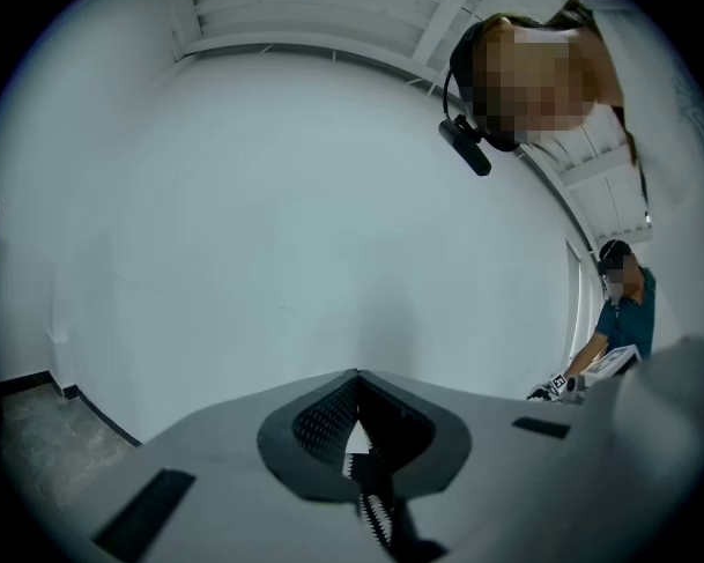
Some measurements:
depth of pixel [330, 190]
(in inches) Approximately 25.2 inches.
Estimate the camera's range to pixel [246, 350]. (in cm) Approximately 51.1 centimeters.
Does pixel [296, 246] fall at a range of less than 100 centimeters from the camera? Yes.
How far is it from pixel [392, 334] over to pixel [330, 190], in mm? Approximately 608 millimeters.
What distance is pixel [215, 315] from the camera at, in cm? Approximately 49.9 centimeters.
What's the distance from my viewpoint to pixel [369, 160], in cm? Approximately 69.7 centimeters.
